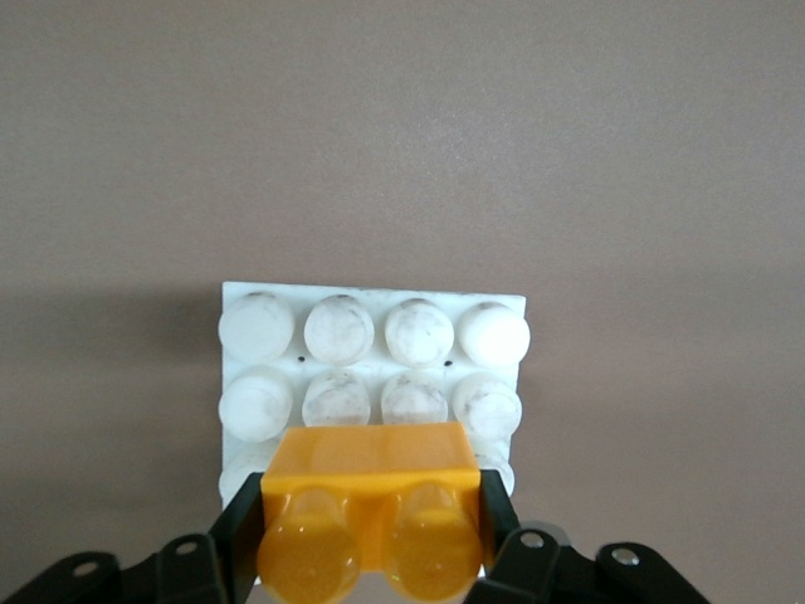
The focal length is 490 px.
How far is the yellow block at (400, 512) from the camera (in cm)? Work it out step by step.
Actual span ≈ 5.9 cm
Opposite edges: (265, 517), (476, 510)
Span in pixels = √((476 - 265)² + (517 - 510)²) = 211 px
Depth = focal length × actual span / span in pixels = 490 × 5.9 / 211 = 13.7 cm
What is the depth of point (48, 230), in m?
0.188
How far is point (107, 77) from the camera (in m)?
0.181
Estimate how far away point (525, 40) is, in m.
0.196
